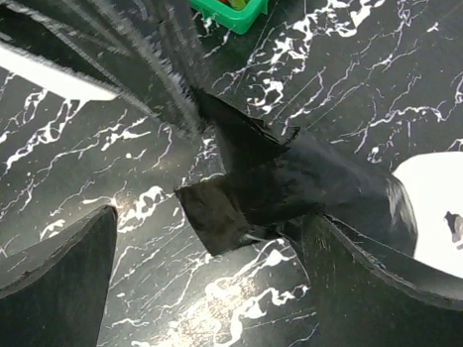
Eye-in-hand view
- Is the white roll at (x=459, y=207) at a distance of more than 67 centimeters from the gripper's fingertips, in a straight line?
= No
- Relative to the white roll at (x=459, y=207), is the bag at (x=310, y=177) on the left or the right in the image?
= left
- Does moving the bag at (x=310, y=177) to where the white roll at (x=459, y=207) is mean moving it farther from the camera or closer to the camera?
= farther
